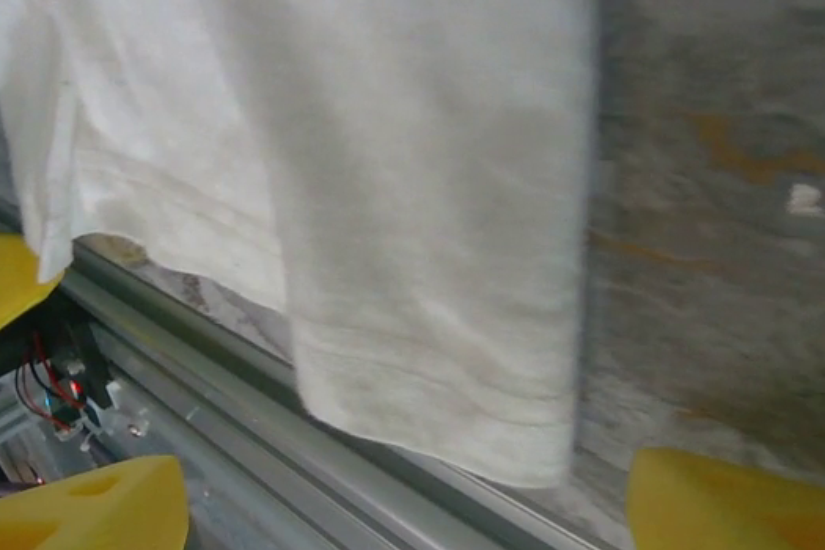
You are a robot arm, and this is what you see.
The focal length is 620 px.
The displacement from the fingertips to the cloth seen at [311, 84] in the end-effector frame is 1.8 centimeters to the left, 5.0 centimeters up and 5.0 centimeters forward.
